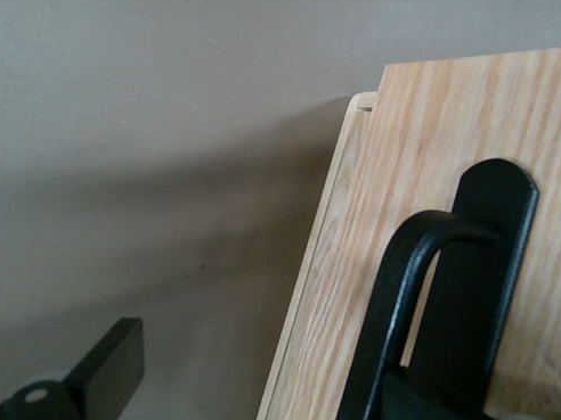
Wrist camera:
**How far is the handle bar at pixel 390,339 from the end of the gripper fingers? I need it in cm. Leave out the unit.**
4.9

